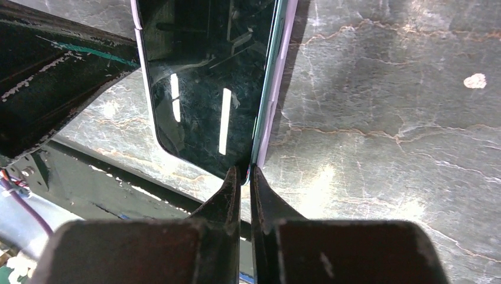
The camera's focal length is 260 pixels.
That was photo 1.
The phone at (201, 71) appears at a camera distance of 129mm.
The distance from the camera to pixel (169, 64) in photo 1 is 134mm.
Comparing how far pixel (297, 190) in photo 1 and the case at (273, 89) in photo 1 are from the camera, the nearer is the case at (273, 89) in photo 1.
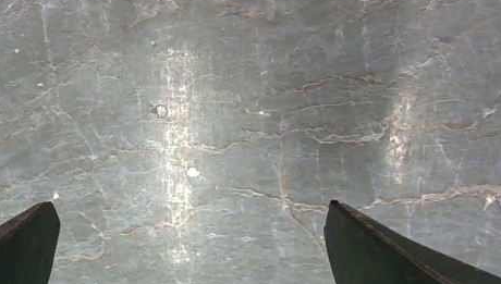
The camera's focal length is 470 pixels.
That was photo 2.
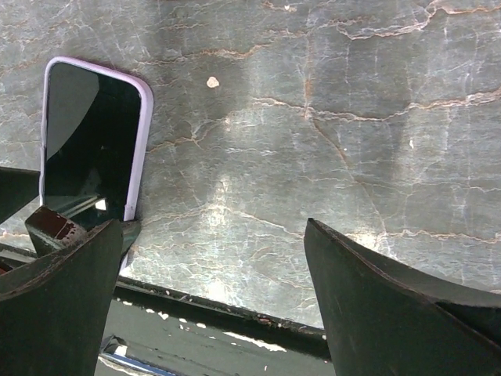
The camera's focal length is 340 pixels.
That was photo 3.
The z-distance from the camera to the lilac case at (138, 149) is 215mm.
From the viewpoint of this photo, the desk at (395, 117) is 177mm away.
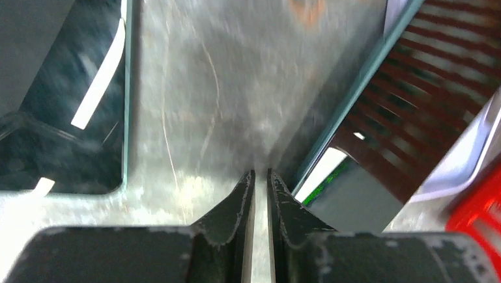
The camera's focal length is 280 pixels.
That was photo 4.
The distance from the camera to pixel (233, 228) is 78mm.
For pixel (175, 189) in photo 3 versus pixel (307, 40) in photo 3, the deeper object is pixel (175, 189) in photo 3.
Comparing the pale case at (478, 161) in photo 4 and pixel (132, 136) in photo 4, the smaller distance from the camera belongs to pixel (132, 136) in photo 4.
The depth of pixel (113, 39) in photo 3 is 200mm.
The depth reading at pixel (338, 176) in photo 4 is 155mm.
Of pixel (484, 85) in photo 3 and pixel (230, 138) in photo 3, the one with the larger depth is pixel (230, 138) in photo 3.
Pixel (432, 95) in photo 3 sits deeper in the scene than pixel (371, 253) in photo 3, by 63mm.
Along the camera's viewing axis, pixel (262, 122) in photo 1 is 130mm out.
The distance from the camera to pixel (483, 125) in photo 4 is 162mm.
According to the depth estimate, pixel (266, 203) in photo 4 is 163mm from the camera.
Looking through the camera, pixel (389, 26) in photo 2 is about 245mm away.
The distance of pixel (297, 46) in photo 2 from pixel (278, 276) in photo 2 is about 135mm.
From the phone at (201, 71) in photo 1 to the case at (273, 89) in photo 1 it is 38mm.
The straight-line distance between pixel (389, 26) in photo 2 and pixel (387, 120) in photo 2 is 47mm.
